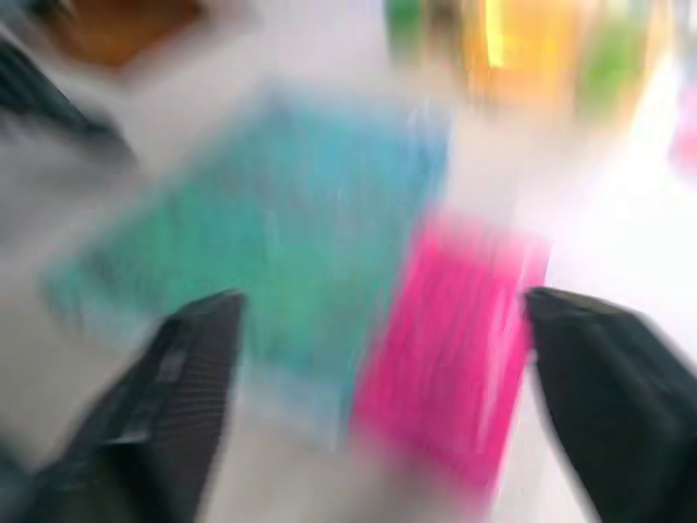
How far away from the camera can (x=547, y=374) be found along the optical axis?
86 millimetres

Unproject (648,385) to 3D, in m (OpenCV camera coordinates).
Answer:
(0.044, 0.018, 0.061)

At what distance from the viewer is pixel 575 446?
76 mm

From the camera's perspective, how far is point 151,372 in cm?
6.5

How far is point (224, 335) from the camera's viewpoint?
0.089 m

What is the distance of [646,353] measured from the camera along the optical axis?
6.5 centimetres

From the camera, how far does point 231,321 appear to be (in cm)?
9.4

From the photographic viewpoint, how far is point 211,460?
0.076m

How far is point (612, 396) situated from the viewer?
6.6 cm

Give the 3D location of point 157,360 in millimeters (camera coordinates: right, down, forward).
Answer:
(-29, 15, 67)

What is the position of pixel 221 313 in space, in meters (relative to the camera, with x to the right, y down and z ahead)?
(-0.025, 0.010, 0.087)

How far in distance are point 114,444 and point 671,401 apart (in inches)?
3.00

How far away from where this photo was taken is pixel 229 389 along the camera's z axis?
0.092m
